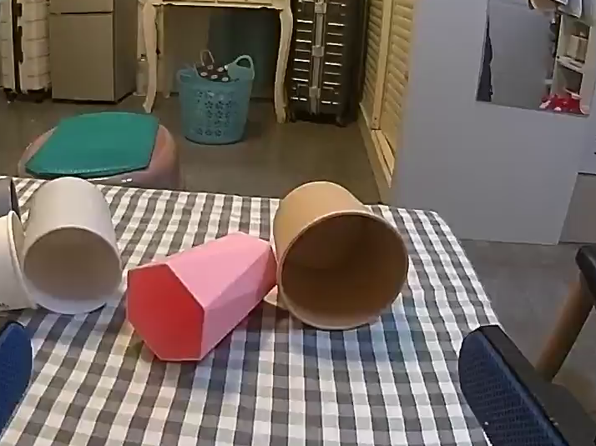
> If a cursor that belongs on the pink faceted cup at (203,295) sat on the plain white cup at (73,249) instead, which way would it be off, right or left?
left
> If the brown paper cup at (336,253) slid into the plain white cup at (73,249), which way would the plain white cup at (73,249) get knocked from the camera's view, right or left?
left
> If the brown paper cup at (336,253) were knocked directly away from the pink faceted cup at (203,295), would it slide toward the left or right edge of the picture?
right
